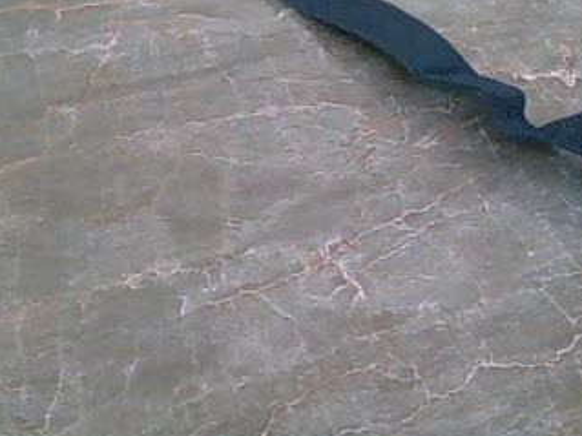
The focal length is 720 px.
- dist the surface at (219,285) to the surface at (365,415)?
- It comes to 5.5 centimeters.
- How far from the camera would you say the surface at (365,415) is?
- I'd estimate 17.6 centimeters.
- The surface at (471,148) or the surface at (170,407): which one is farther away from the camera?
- The surface at (471,148), by depth.
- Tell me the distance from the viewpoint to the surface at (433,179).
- About 22.0 centimeters.
